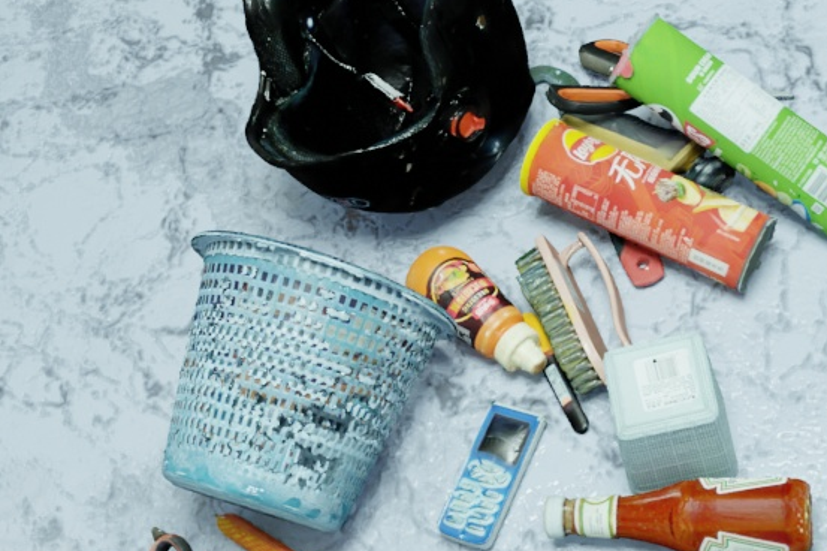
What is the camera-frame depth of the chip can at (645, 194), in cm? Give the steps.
Edge pixels: (528, 149), (757, 255)
Physical span across the line of sight: about 21.6 cm
Span in the image = sqrt((757 - 528)^2 + (255 - 149)^2) = 252 px
Focal length: about 1370 px
Distance = focal length * physical span / span in the image = 1370 * 21.6 / 252 = 117.4 cm
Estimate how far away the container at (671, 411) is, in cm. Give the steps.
Edge pixels: (652, 341), (683, 481)
Physical span across the line of sight: about 11.2 cm
Span in the image = sqrt((683 - 652)^2 + (481 - 341)^2) = 143 px
Distance = focal length * physical span / span in the image = 1370 * 11.2 / 143 = 107.3 cm
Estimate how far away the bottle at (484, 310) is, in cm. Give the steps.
Edge pixels: (420, 255), (543, 370)
Physical span across the line of sight: about 14.4 cm
Span in the image = sqrt((543 - 420)^2 + (370 - 255)^2) = 168 px
Distance = focal length * physical span / span in the image = 1370 * 14.4 / 168 = 117.4 cm
